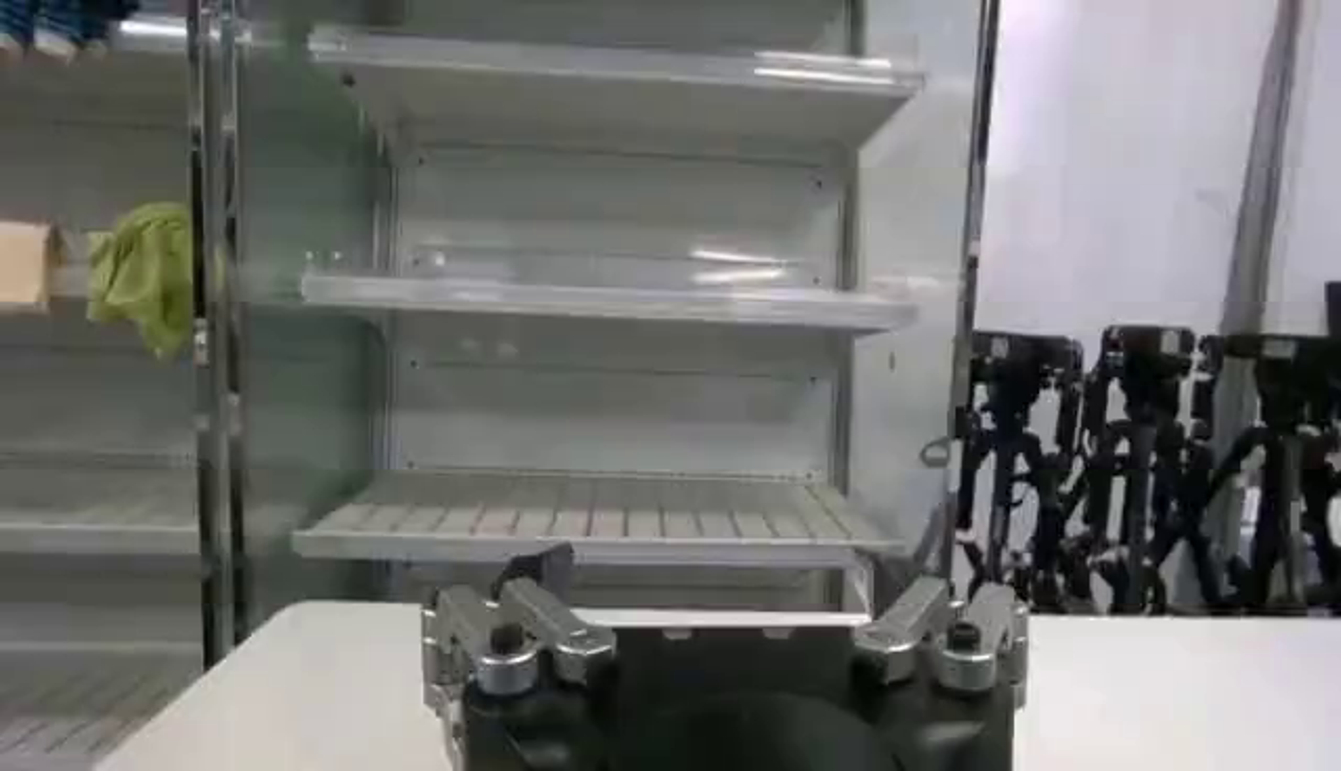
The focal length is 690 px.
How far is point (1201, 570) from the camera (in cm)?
130.3
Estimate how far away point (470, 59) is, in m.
0.98
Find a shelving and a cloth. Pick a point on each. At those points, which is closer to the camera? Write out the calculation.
Shelving: at (426, 518), depth ≈ 109.2 cm
Cloth: at (141, 256), depth ≈ 91.8 cm
Compare the depths: 91.8 < 109.2
Closer: cloth
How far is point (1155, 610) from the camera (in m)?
1.17
